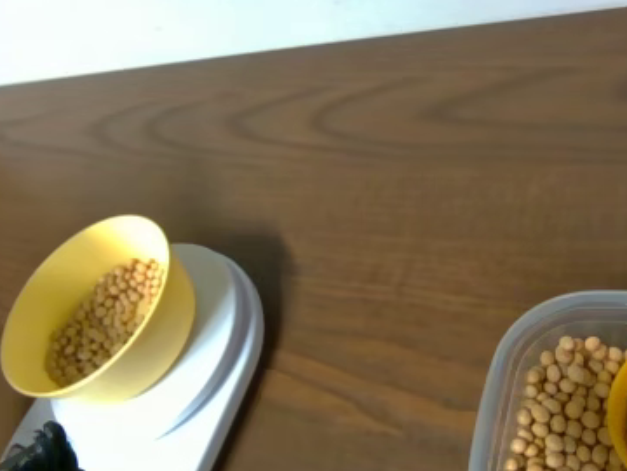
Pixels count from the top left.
A card covers exactly one half of the image, right or left. Which half must it be if the part of the white scale located at (147, 440) is showing?
1. right
2. left
Answer: 1. right
If someone blew on the pale-yellow bowl located at (124, 238) from the side facing away from the middle of the photo, which way would it drift in the image, left or right?
1. right
2. left
Answer: 1. right
